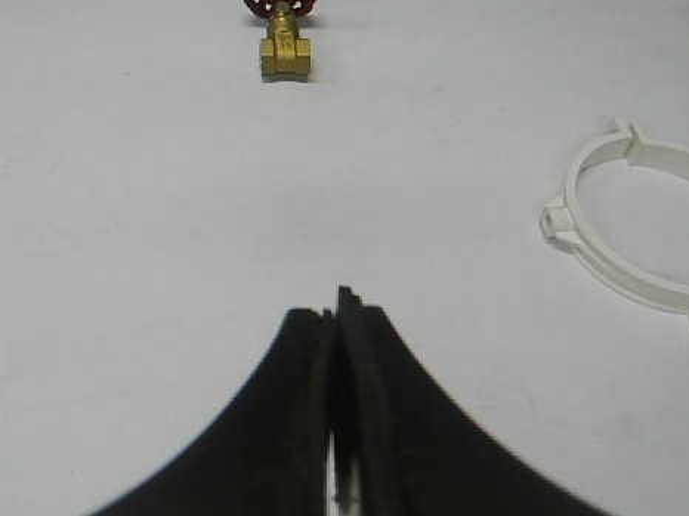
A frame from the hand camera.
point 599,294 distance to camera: 41.7 cm
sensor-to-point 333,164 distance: 45.3 cm
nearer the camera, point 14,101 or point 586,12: point 14,101
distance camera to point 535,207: 44.8 cm
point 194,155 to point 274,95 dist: 7.4 cm
